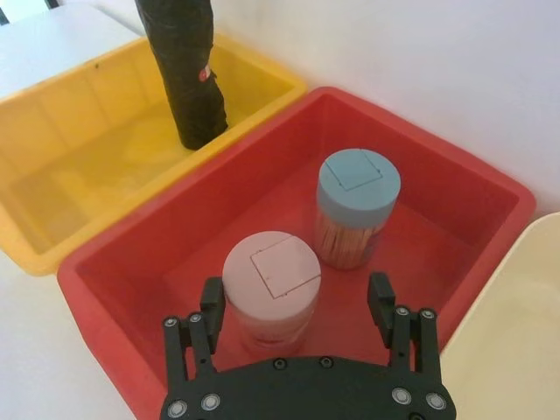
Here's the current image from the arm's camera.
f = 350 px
Q1. pixel (x=472, y=160) further from lens than pixel (x=247, y=242)
A1. yes

Q2. Tell me if pixel (x=69, y=73) is nearer to the camera than 18 centimetres.
A2. no

Q3. how far between pixel (x=55, y=330) and pixel (x=465, y=153)
Measure in centimeters.
A3. Straight line: 31.4 centimetres.

Q4. I'd like the distance from the camera to pixel (x=234, y=406). Measure in centimeters.
A4. It's 9.8 centimetres away.

Q5. i need the depth for pixel (x=472, y=386)
Measure in centimeters.
A5. About 21.3 centimetres from the camera.

Q6. depth of pixel (x=465, y=153)
Measure in centimeters.
A6. Its depth is about 24.4 centimetres.

